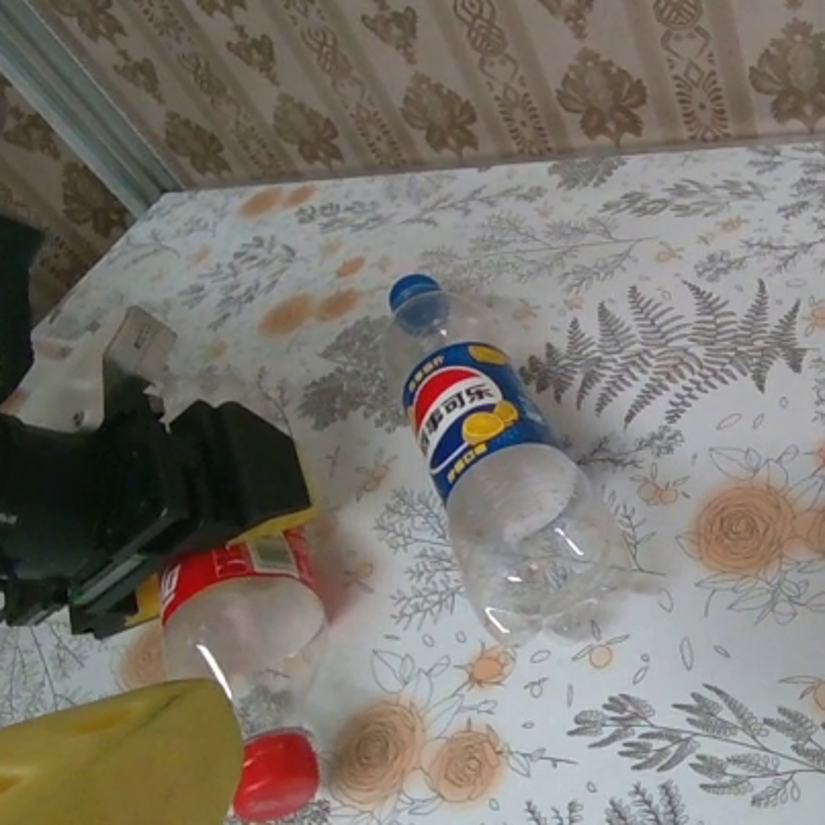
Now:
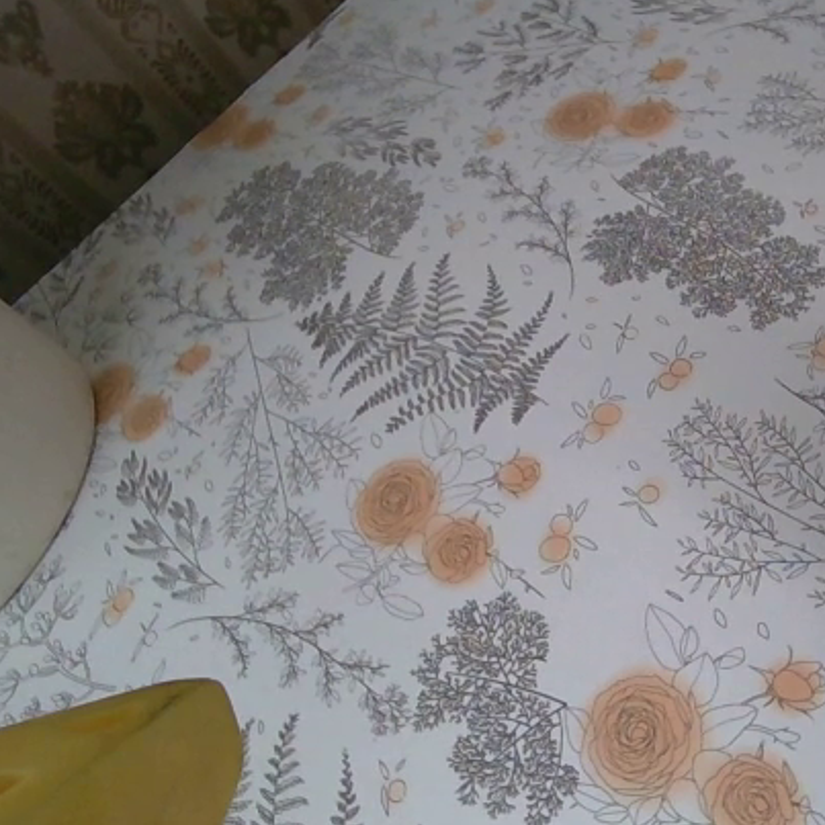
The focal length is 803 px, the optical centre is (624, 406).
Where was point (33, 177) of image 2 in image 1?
out of view
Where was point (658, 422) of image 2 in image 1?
[366, 516]
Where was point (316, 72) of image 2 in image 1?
[58, 340]
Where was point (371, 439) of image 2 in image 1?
hidden
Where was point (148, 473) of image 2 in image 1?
out of view
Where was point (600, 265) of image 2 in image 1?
[311, 417]
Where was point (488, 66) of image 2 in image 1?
[208, 299]
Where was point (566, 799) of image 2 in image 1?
out of view
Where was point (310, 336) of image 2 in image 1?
hidden
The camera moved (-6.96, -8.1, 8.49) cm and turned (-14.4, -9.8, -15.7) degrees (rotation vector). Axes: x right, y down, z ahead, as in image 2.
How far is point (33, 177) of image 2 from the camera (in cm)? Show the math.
Match in image 1: out of view, so can't triangulate
Depth ≈ 54.8 cm
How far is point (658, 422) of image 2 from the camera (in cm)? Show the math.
Match in image 1: (366, 516)
Lens distortion: small
With the camera's turn undone = (366, 516) rotated by (14.4, 9.8, 15.7) degrees = (517, 261)
Disparity in y = 261 − 422 = -161 px
Pixels from centre = 261 − 406 = -145 px
Depth = (focal length × move down − pixels from centre × move ahead) / disparity = (803 × (-8.1) − (-145) × 8.49) / (-161) = (-6504.3 − (-1231.05)) / (-161) = -5273.25 / (-161) = 32.8 cm
